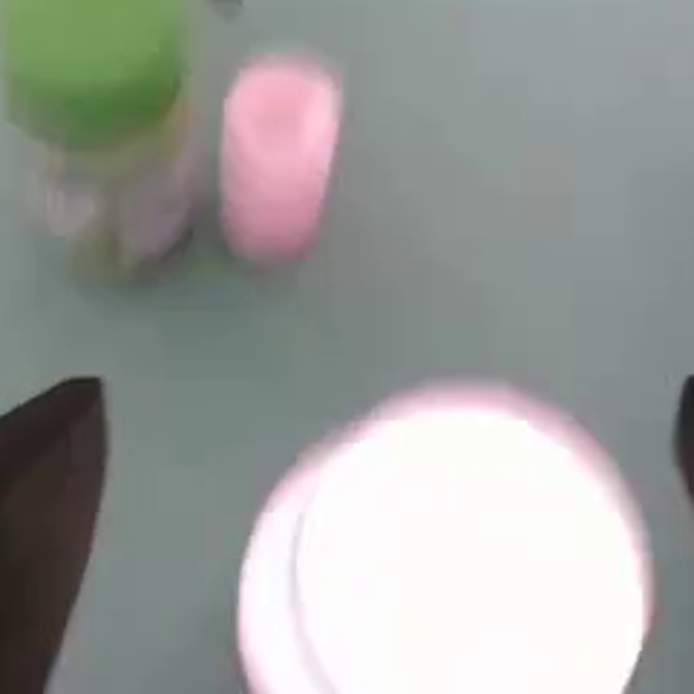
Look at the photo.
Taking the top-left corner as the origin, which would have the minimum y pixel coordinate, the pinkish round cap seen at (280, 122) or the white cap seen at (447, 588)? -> The pinkish round cap.
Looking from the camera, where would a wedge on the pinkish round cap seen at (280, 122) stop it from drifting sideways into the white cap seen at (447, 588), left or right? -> Right.
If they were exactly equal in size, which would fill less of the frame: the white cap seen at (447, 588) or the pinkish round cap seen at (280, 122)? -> The pinkish round cap.
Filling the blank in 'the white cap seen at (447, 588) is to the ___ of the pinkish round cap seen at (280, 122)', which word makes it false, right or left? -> Left.
